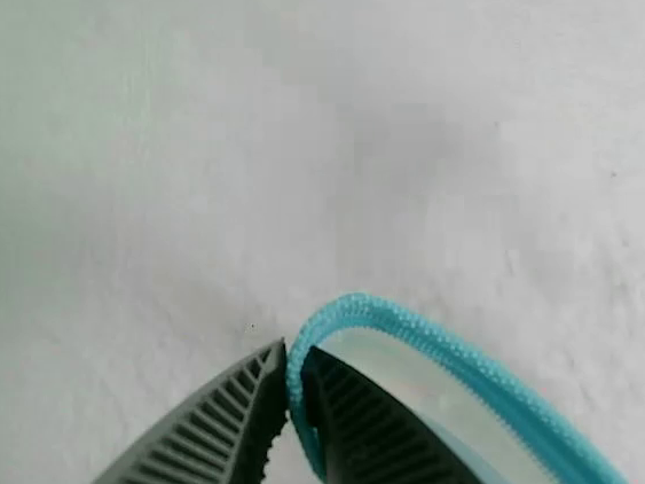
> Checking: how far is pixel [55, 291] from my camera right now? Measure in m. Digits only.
0.297
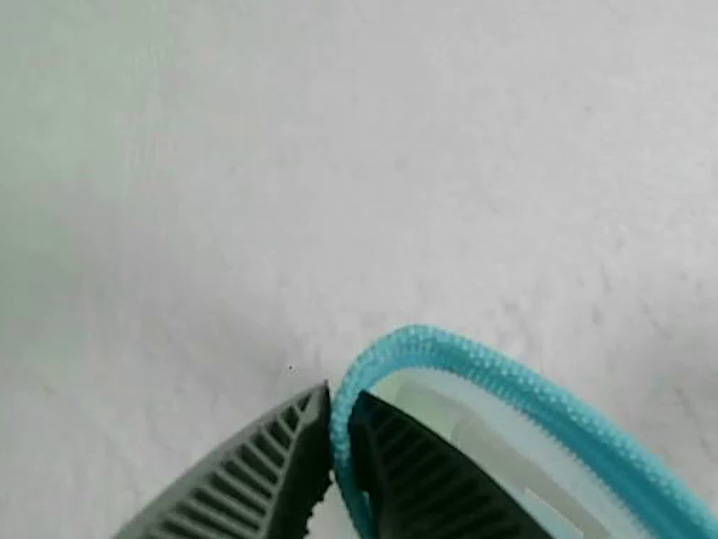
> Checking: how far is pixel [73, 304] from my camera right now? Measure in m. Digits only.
0.308
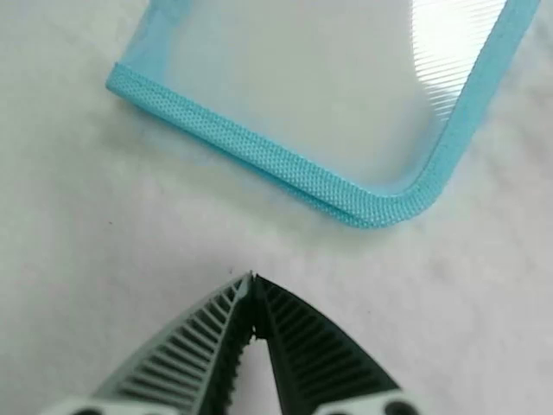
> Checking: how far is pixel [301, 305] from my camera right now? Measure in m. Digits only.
0.109
